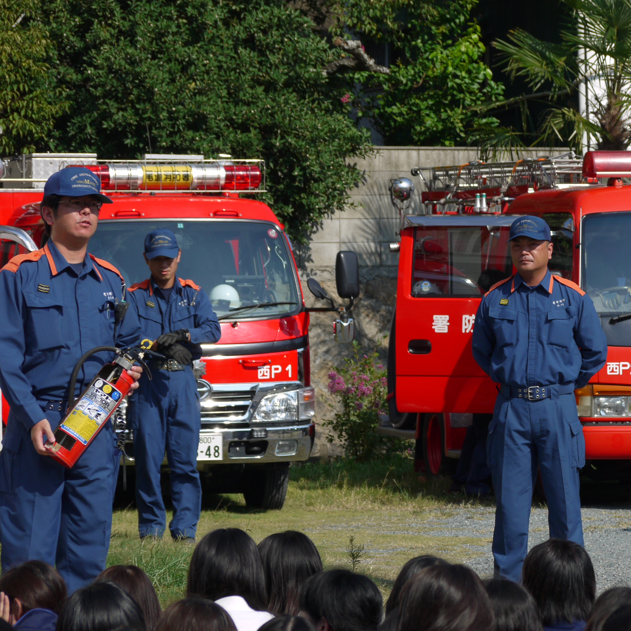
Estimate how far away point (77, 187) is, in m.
16.185
